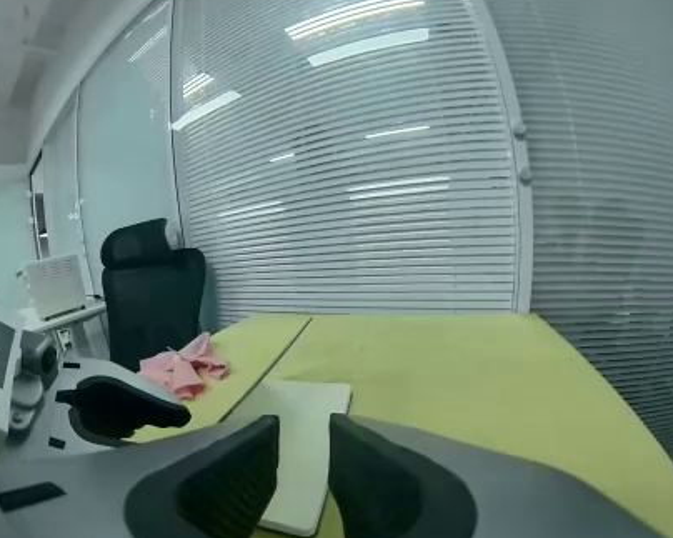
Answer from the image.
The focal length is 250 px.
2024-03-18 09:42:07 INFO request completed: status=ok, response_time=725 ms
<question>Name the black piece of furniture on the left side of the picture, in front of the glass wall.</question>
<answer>An office chair with a headrest</answer>
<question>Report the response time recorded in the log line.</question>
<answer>The recorded response time is 725 ms.</answer>
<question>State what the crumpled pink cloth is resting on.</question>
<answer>The pink cloth is resting on the yellow-green table.</answer>
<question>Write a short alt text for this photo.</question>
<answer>Gripper over a yellow-green table in an office</answer>
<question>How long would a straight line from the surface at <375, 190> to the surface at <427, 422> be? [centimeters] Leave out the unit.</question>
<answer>52.7</answer>
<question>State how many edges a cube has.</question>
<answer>A cube has 12 edges.</answer>
